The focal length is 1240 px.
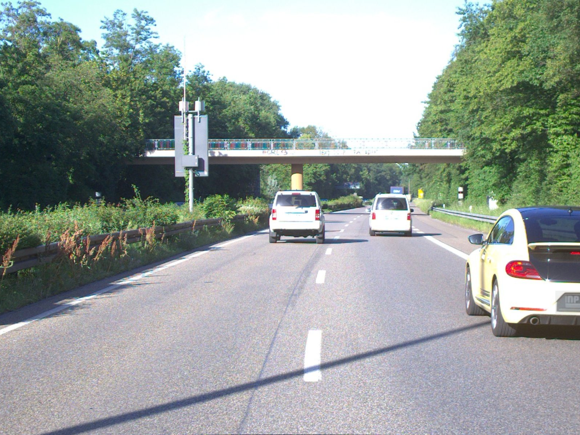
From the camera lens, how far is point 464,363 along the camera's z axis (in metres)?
11.7

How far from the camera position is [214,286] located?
67.2 ft

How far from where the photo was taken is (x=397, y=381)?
34.3ft

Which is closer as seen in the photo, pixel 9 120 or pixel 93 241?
pixel 93 241

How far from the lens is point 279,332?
14081mm

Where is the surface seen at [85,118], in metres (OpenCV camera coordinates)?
(-12.57, -6.03, 76.22)

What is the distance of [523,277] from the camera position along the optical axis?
12.7 metres

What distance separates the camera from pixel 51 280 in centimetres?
1846

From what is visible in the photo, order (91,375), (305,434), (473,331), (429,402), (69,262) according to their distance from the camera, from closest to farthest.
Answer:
(305,434)
(429,402)
(91,375)
(473,331)
(69,262)

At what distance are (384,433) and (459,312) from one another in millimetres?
8584

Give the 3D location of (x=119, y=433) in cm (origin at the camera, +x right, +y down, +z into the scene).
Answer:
(-110, 138, 799)

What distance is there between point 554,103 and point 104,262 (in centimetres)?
3811

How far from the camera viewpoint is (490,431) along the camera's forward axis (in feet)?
27.1

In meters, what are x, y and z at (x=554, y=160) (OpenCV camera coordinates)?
(13.31, -2.85, 62.65)

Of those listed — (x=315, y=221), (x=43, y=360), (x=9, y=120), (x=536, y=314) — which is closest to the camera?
(x=43, y=360)

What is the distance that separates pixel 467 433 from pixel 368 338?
5.30m

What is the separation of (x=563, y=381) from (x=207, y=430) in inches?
149

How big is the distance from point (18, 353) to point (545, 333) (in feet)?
16.9

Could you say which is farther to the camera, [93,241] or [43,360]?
[93,241]

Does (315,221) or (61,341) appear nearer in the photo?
(61,341)

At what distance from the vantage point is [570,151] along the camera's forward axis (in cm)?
5672

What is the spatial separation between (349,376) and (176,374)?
4.89 feet

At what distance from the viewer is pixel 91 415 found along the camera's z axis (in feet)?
28.4
